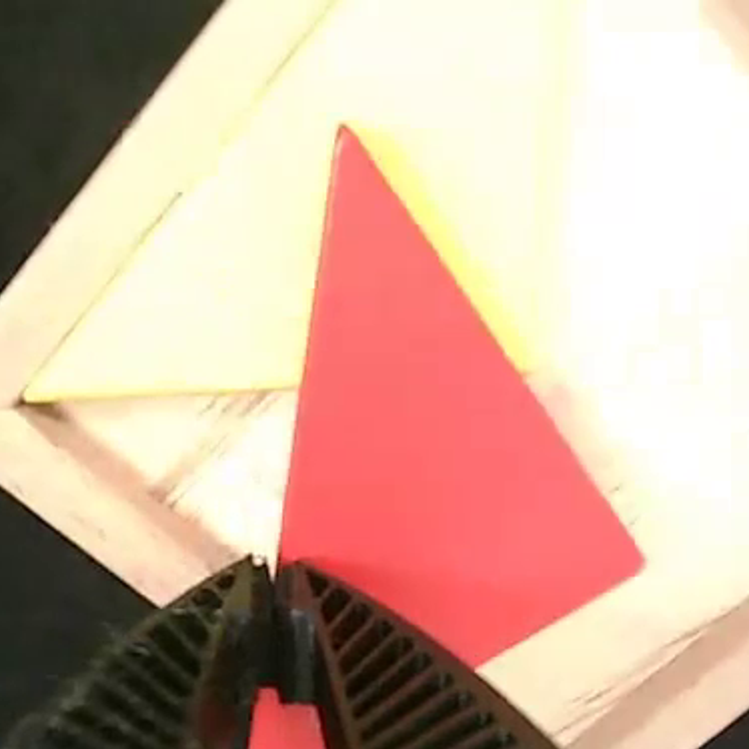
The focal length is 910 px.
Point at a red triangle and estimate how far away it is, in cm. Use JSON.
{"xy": [427, 443], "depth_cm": 12.7}
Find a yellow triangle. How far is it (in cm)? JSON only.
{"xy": [229, 301], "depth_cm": 12.5}
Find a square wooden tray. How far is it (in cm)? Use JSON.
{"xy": [49, 471], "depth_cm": 13.2}
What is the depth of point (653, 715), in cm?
15.0
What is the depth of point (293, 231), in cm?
12.2
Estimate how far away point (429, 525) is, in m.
0.132
